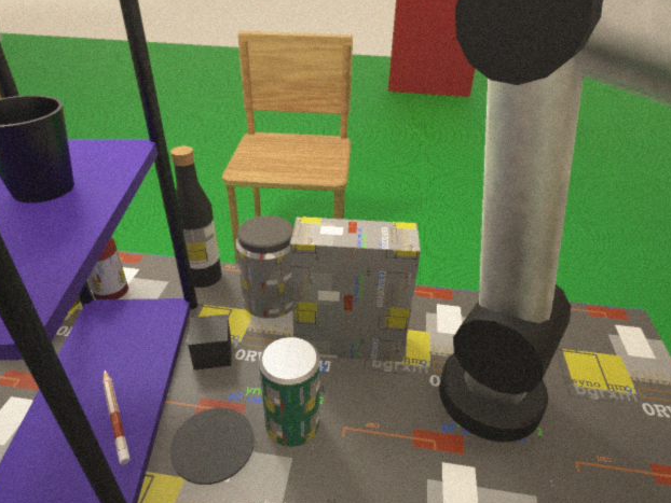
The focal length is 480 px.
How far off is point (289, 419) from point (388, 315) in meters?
0.183

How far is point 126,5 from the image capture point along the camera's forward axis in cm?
49.5

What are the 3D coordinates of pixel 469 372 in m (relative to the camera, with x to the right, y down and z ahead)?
(0.154, 0.139, 0.553)

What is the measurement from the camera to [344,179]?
1.668 meters

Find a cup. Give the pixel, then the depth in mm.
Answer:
(29, 147), 428 mm

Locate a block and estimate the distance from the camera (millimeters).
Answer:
(209,341), 630 millimeters

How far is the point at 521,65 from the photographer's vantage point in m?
0.365

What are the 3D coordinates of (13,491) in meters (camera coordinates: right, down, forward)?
(-0.337, 0.252, 0.502)

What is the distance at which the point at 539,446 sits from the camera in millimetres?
577

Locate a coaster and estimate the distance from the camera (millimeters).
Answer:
(211, 446), 562 millimeters

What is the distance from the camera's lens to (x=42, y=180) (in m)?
0.453

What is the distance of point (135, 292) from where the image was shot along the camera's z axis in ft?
2.559

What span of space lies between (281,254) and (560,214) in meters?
0.364

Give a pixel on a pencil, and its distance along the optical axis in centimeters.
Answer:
(115, 420), 56.2 centimeters

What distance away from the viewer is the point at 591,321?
75.2cm

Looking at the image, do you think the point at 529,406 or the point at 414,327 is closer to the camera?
the point at 529,406

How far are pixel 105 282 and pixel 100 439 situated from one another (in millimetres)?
266

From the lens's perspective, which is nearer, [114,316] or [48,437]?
[48,437]

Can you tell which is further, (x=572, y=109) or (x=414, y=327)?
(x=414, y=327)

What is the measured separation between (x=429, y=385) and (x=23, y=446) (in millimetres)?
493

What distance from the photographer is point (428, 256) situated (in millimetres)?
2086
